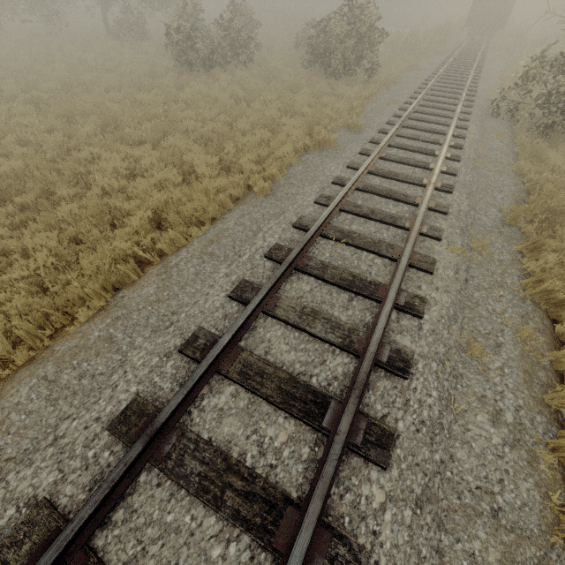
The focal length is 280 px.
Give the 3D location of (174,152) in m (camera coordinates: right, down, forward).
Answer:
(-3.11, -3.75, 8.12)

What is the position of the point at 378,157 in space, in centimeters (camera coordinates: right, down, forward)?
(251, -328, 741)

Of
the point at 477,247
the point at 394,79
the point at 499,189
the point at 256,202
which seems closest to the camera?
the point at 477,247

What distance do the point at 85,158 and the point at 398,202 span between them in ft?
27.0

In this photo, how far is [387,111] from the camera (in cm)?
1072

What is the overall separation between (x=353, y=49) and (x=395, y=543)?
64.0 feet

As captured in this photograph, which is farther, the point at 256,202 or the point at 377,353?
the point at 256,202

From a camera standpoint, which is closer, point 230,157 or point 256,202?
point 256,202

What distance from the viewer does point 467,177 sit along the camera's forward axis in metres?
7.00

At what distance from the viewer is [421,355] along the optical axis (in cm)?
347

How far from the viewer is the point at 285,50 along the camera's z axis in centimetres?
2028

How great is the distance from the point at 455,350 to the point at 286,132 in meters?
9.02

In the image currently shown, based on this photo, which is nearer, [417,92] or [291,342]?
[291,342]

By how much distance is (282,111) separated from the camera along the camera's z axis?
35.8 ft

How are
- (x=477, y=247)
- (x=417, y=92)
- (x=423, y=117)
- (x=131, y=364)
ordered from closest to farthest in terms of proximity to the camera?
(x=131, y=364) → (x=477, y=247) → (x=423, y=117) → (x=417, y=92)

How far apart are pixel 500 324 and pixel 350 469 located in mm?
3048

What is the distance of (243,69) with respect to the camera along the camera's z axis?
1656 centimetres

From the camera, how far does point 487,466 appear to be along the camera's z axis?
9.16 feet

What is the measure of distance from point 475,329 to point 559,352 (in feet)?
3.55

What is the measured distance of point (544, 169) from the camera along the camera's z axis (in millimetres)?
8203

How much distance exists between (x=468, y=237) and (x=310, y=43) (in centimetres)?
1805

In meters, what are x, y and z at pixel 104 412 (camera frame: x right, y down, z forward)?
(-1.82, 1.33, 2.89)

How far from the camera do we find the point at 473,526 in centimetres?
247
